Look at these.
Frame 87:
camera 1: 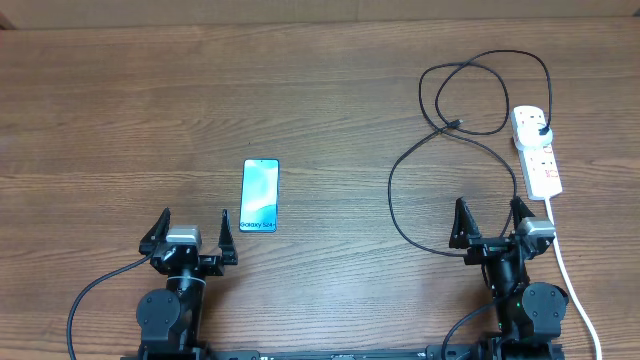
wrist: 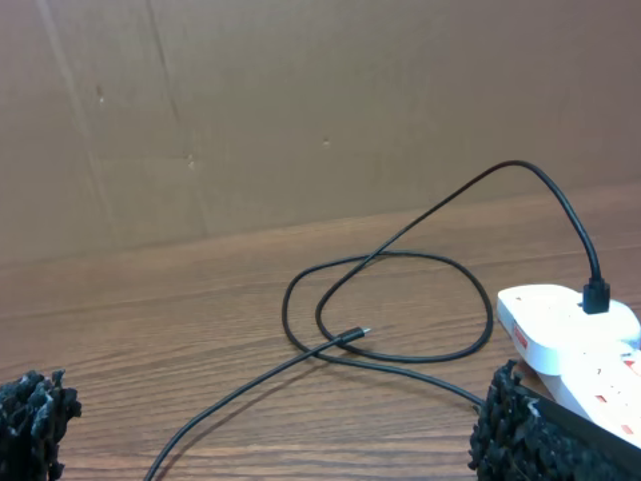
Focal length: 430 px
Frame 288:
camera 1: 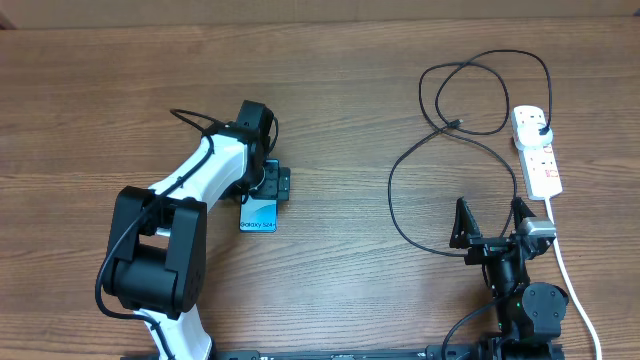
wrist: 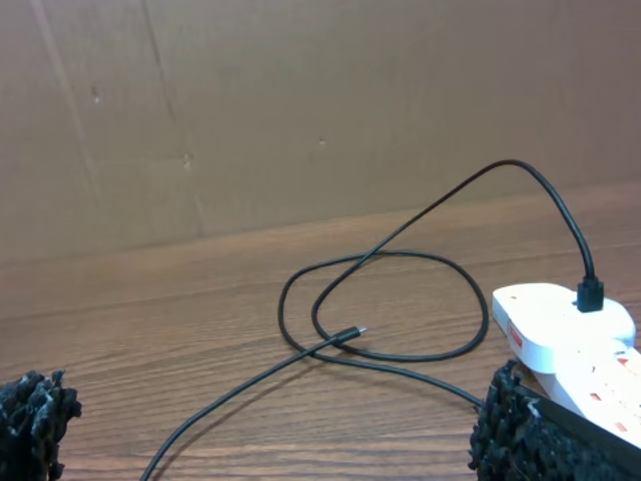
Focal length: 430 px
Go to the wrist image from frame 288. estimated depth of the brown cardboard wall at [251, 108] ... 56 cm.
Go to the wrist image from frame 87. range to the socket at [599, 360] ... 29 cm.
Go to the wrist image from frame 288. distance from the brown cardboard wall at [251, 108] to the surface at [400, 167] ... 22 cm.
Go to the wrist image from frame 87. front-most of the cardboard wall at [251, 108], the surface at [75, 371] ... The surface at [75, 371].
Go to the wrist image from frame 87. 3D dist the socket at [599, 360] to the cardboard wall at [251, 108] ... 46 cm.
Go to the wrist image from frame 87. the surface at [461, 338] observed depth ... 37 cm.
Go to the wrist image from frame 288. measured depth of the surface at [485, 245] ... 50 cm.
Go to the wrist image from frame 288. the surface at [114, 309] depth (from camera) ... 49 cm.
